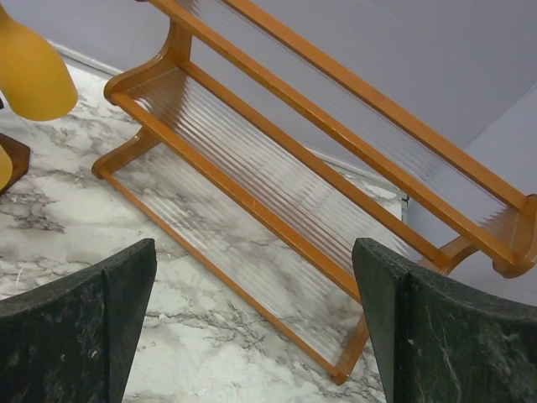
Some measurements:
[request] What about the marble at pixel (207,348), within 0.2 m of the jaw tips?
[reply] nope
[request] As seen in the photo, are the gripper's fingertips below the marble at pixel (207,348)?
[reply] nope
